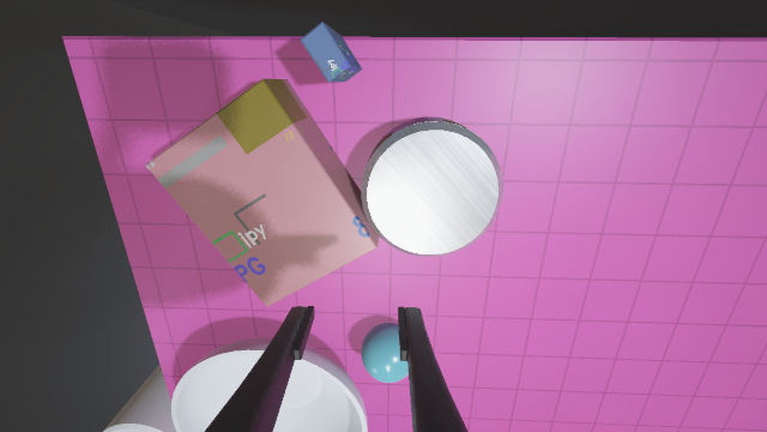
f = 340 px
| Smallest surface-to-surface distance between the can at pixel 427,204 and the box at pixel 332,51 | 1.6 inches |
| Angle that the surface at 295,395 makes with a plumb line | 90° |
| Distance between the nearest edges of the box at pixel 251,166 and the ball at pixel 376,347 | 2.6 inches |
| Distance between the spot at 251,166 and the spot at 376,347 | 5.9 inches |
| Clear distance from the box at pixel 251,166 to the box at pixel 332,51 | 1.2 inches |
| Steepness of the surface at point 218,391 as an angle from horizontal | 38° |
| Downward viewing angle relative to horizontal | 68° |
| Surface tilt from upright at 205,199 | 90° |
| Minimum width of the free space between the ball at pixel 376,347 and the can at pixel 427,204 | 2.7 inches |
